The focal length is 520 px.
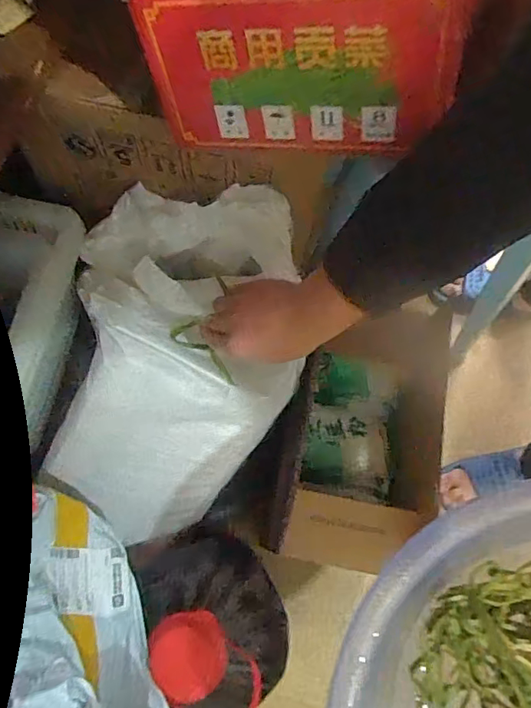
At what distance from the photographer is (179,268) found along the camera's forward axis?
64.5cm

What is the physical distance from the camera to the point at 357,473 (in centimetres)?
81.1

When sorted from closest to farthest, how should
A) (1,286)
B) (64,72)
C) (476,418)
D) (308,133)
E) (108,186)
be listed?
(308,133), (64,72), (1,286), (108,186), (476,418)

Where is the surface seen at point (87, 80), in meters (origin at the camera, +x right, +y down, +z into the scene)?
(-0.170, -0.260, 0.493)

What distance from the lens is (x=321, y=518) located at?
700 mm

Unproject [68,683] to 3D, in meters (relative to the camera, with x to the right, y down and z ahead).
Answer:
(-0.151, 0.253, 0.397)

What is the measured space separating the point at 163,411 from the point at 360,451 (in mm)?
361

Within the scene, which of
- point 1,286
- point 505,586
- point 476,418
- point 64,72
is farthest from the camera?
point 476,418

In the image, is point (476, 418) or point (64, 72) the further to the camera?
point (476, 418)

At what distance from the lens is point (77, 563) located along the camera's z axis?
1.745 ft

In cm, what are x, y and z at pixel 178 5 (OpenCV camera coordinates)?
(-5.9, -23.6, 35.2)

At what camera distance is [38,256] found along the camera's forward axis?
0.580 m

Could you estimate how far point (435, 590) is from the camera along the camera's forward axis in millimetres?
374

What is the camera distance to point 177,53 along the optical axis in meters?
0.381

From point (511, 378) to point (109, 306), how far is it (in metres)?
0.791

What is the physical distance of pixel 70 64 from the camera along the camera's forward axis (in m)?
0.490

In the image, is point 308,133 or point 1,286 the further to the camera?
point 1,286

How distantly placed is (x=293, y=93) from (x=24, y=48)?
26.8cm

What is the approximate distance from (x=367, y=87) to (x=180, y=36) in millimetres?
138

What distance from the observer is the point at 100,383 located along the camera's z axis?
22.96 inches

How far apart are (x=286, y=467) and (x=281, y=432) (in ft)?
0.178

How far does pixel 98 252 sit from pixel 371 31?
400 mm

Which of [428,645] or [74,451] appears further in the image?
[74,451]
